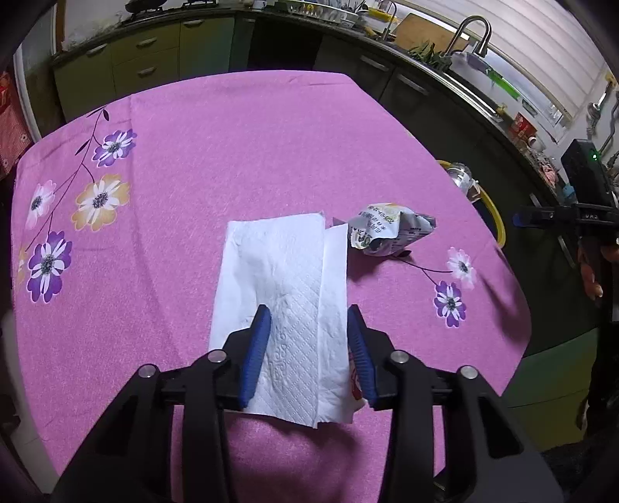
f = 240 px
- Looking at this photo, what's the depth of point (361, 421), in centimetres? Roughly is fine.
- 13 centimetres.
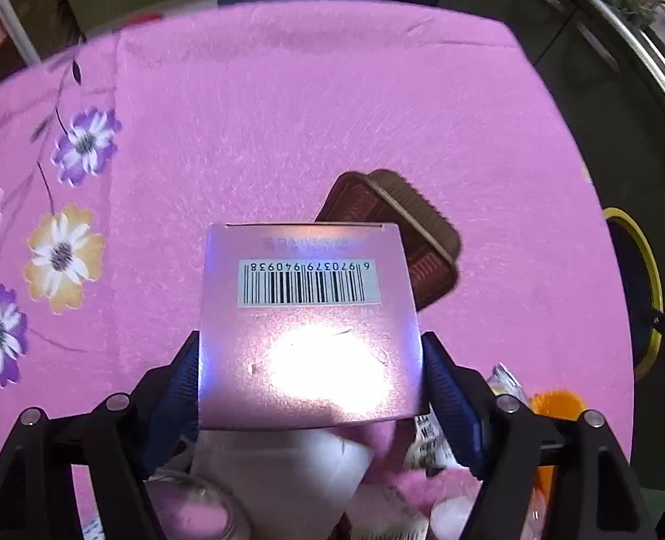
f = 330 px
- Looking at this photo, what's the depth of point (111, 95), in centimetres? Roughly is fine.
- 18 centimetres.
